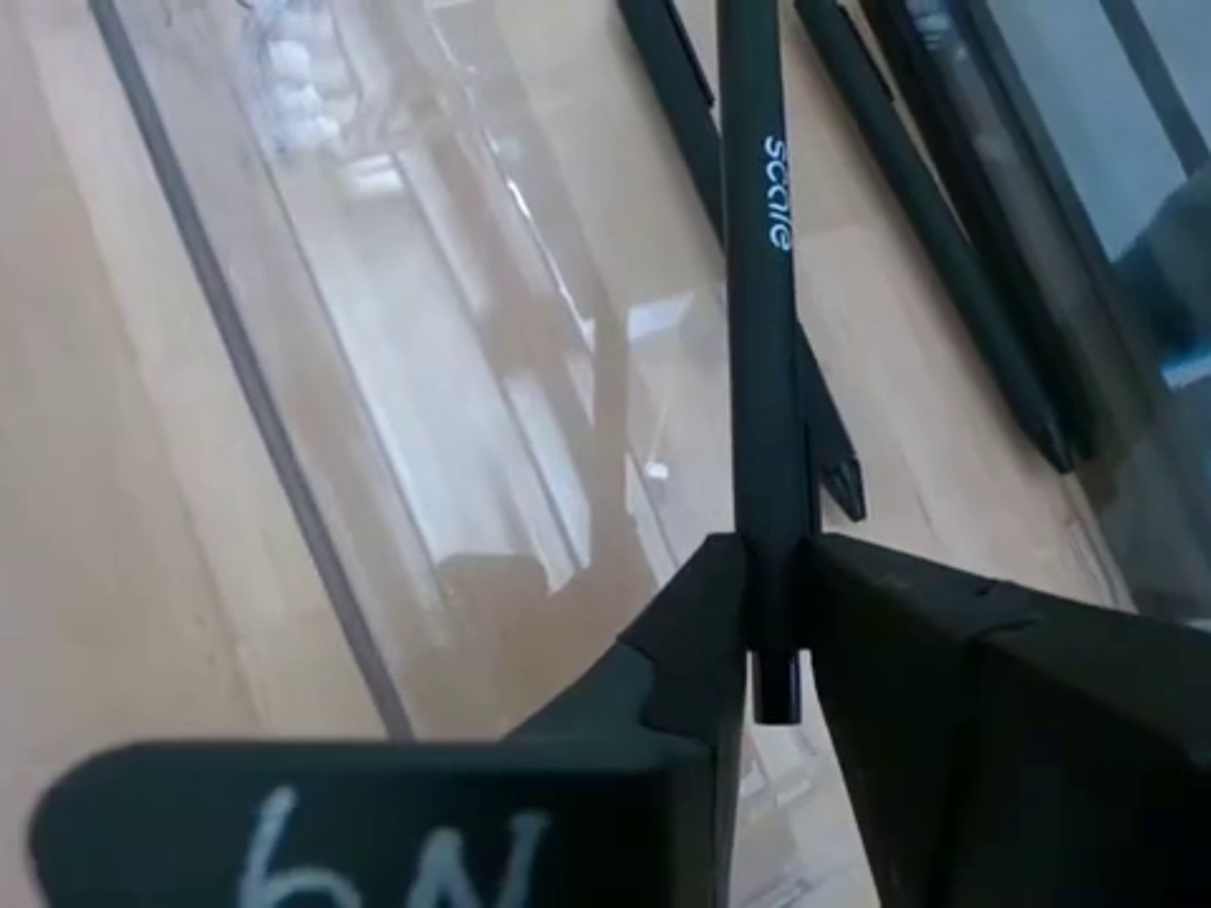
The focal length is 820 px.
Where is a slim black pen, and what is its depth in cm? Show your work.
Location: (760, 303)
Edges: (731, 362), (801, 360)
Size in the image = sqrt((801 - 731)**2 + (362 - 360)**2) = 70 px
Physical size ~ 1.0 cm
Depth = focal length * physical size / size in the image = 820 * 1.0 / 70 = 11.7 cm
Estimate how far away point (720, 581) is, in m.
0.094
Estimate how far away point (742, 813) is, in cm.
17.5
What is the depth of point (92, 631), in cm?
14.9
